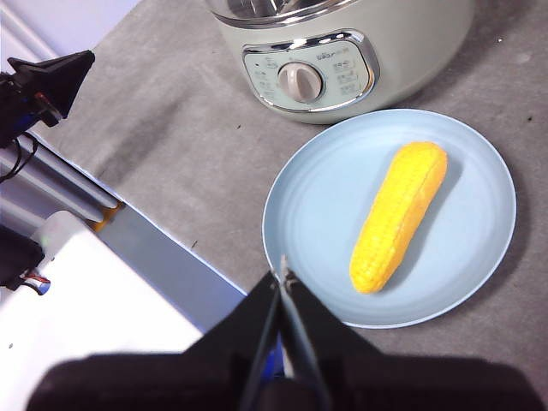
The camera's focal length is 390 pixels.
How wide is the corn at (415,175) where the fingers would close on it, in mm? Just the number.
37
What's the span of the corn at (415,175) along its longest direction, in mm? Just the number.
130
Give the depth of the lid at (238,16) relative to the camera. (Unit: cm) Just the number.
34.0
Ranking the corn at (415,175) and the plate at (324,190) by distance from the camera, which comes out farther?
plate
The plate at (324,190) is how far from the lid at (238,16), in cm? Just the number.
17.2
